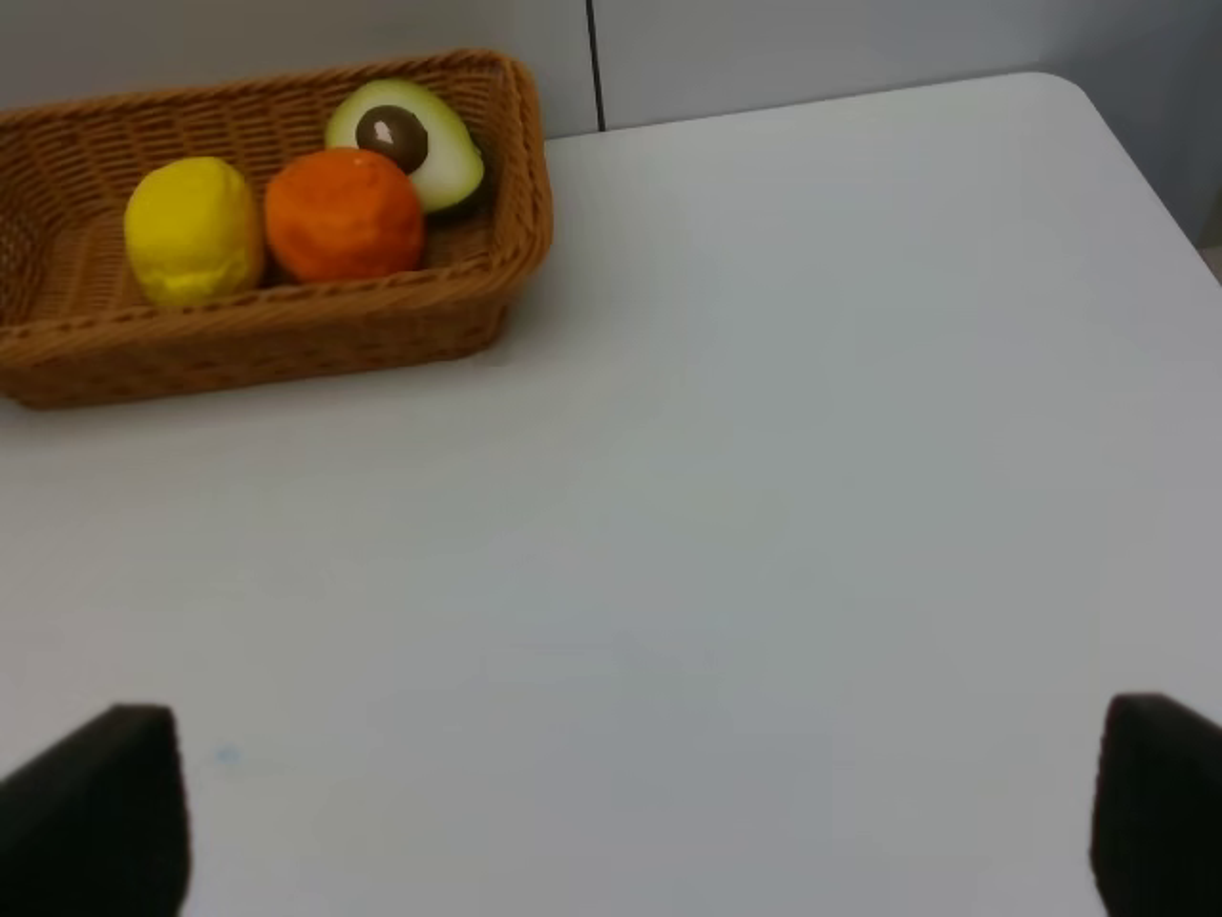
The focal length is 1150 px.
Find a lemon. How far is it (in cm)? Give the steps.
Position in the image: (191, 230)
Opposite edges: (126, 254), (258, 209)
Size in pixels = sqrt((258 - 126)^2 + (254 - 209)^2) = 139 px
Physical size: about 6.2 cm
Depth = focal length * physical size / size in pixels = 1150 * 6.2 / 139 = 51.3 cm
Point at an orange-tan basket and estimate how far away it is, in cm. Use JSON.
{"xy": [249, 342], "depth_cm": 51.1}
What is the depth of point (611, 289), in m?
0.577
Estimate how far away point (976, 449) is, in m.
0.485
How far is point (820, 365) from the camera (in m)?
0.527
